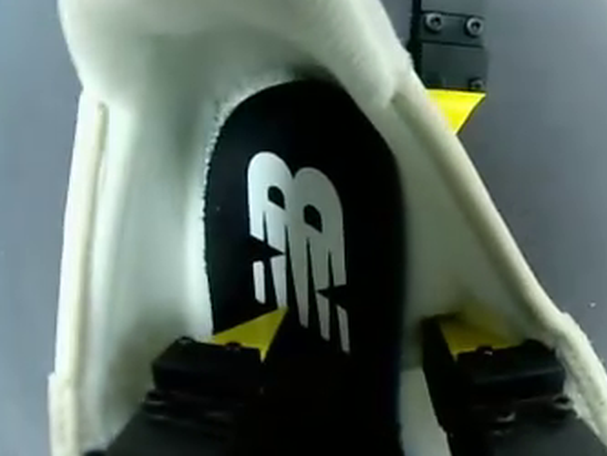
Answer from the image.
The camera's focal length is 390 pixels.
Input: Let me know the depth of the point at (596, 274). A rough figure will do. Answer in a sentence.
Output: The point at (596, 274) sits 14 cm from the camera.
Input: I want to know how far the point at (420, 30) is from the camera. A rough figure will do. Answer in a sentence.
Output: From where the picture was taken, the point at (420, 30) is about 9 cm away.
Input: Does the camera see the point at (451, 61) from a shorter distance than the point at (555, 124)?
Output: yes
Input: Depth estimate for the point at (558, 150), please. A rough figure will do. Answer in a sentence.
Output: The scene depth at the point at (558, 150) is 14 cm.
